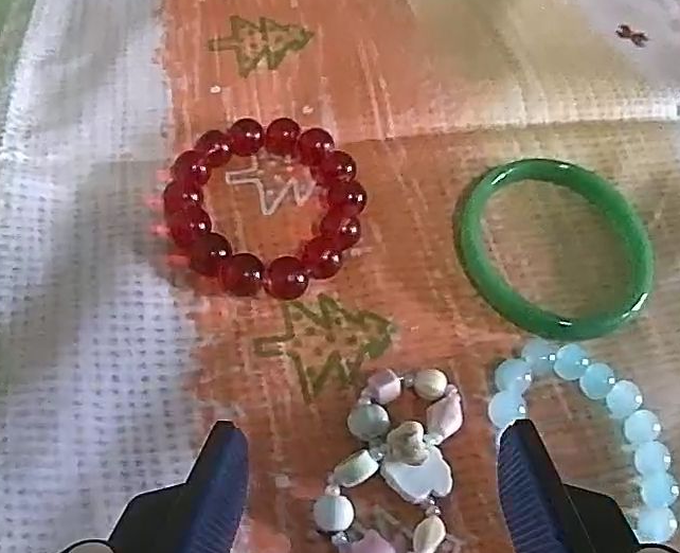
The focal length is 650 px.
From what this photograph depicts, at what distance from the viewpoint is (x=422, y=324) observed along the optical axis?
204 mm

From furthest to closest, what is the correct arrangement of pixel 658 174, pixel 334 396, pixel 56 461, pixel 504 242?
pixel 658 174
pixel 504 242
pixel 334 396
pixel 56 461

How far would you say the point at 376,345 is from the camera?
197 millimetres

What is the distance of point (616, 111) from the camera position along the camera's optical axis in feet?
0.870

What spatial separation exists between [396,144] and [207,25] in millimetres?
103

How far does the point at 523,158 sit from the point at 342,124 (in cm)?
7.2

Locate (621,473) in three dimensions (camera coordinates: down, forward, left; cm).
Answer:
(6.0, 17.9, -8.5)

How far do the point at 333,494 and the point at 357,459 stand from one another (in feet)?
0.038

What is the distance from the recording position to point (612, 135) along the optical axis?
25.8 centimetres

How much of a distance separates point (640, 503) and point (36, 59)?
28.0cm

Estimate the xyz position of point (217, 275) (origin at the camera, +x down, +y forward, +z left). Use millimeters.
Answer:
(0, 203, 38)

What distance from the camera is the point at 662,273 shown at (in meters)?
0.224

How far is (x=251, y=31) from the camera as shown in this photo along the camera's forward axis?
26.6 cm

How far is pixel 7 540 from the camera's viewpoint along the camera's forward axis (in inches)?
5.75

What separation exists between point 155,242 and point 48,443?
7.4 centimetres

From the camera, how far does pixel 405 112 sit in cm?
24.9

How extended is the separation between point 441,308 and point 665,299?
8.8cm

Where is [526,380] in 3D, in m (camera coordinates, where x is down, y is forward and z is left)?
(0.032, 0.191, -0.057)

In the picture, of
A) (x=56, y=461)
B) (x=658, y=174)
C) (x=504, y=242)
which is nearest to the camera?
(x=56, y=461)

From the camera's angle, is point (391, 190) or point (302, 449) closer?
point (302, 449)

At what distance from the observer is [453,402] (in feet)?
0.593

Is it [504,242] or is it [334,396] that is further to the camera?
[504,242]
